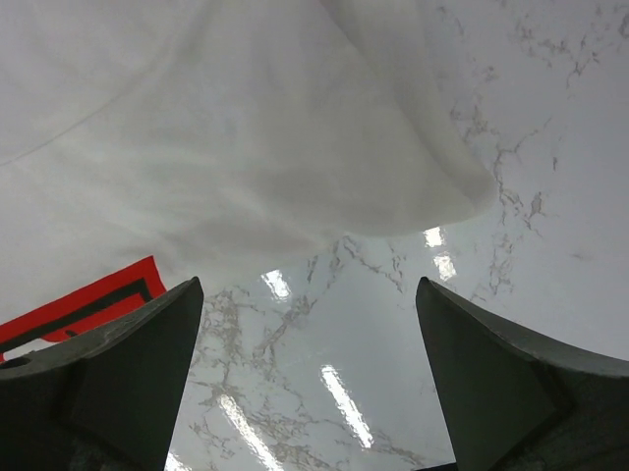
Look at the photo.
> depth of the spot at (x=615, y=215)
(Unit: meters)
Around 0.191 meters
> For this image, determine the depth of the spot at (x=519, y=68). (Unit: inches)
Around 6.6 inches
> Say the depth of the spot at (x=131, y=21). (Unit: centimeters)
Around 17.5 centimeters
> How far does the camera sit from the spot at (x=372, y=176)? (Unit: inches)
Around 7.6 inches
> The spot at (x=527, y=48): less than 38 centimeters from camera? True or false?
True
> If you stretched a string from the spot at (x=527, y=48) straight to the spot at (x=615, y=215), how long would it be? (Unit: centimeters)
Around 9.6 centimeters
